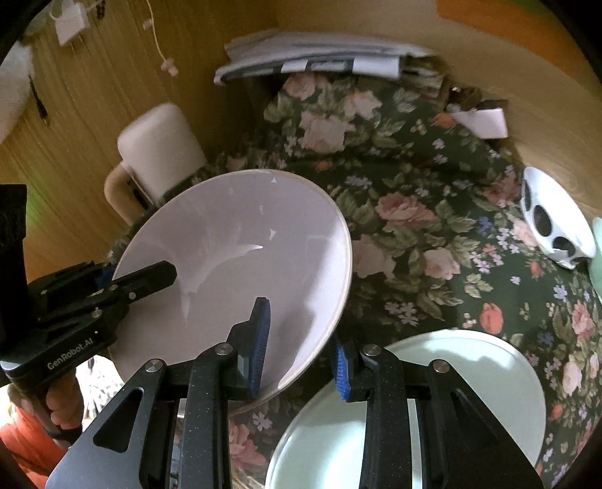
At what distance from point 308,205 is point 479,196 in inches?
8.63

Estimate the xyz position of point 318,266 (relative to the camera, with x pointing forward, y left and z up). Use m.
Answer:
(0.127, -0.013, -0.010)

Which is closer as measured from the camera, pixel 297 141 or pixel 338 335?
pixel 338 335

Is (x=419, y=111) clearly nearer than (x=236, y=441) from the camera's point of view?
No

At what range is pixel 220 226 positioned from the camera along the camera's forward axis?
168 mm

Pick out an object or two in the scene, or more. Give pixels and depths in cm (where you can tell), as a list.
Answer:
- pale green plate (495, 389)
- large white bowl (241, 256): 16.7 cm
- white jug (158, 151): 17.8 cm

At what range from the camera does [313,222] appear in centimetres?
13.1

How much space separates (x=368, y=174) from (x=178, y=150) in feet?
0.675

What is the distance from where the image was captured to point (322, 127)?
21.8 cm

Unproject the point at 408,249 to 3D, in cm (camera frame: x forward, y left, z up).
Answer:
(18.9, -10.0, -0.1)

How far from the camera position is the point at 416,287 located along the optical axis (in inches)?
6.62

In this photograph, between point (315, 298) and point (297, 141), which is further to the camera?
point (297, 141)

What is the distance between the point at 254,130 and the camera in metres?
0.261

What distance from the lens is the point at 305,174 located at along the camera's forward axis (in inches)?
10.36

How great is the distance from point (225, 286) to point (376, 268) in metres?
0.121

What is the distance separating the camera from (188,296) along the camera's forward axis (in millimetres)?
157

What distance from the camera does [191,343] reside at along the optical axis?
0.438ft

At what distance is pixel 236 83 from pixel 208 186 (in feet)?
0.709
